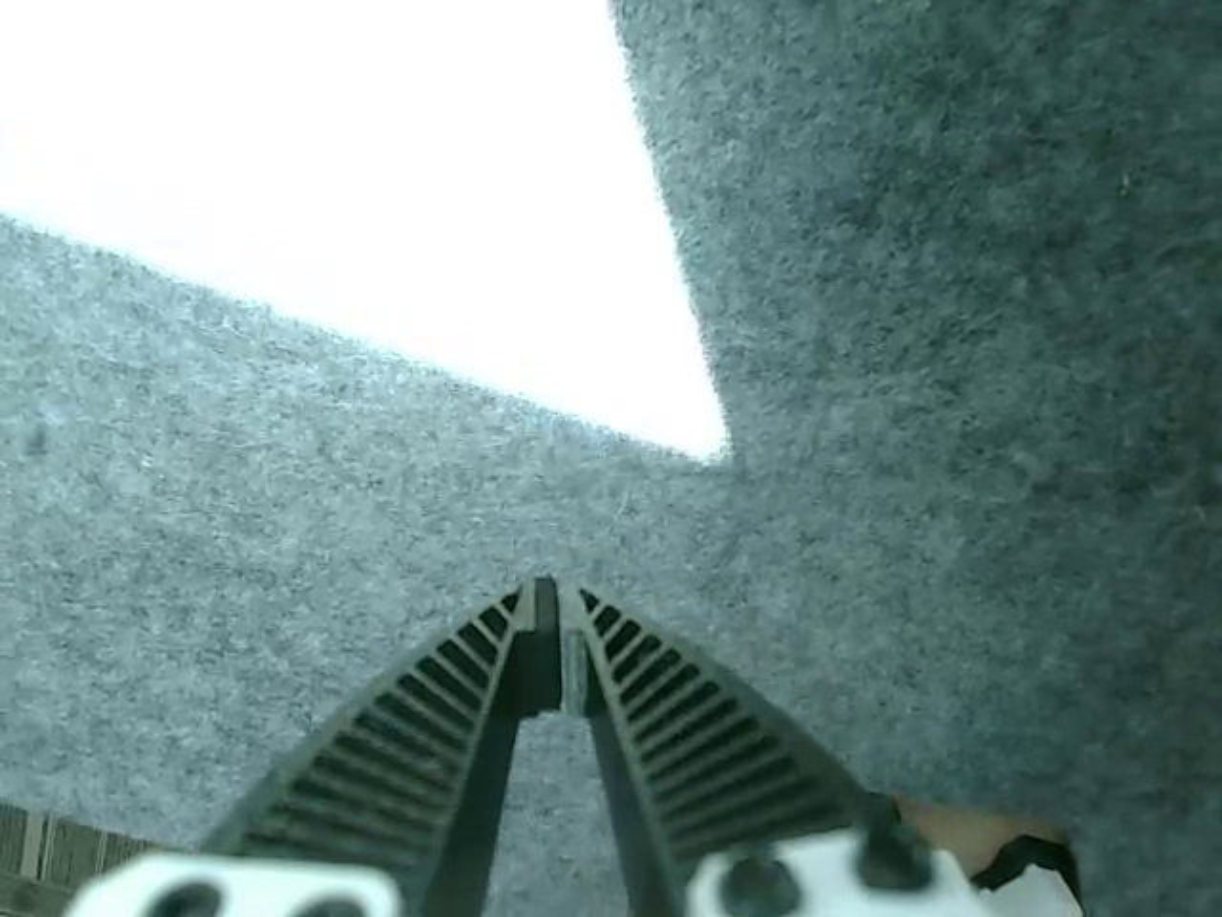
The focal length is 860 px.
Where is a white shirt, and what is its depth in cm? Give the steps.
Location: (384, 213)
Opposite edges: (42, 229), (667, 229)
Apparent span = 667 − 42 = 625 px
Actual span ≈ 14.5 cm
Distance from the camera = focal length × actual span / apparent span = 860 × 14.5 / 625 = 20.0 cm
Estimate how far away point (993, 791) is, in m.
0.245
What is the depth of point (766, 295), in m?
0.200
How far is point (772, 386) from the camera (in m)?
0.208
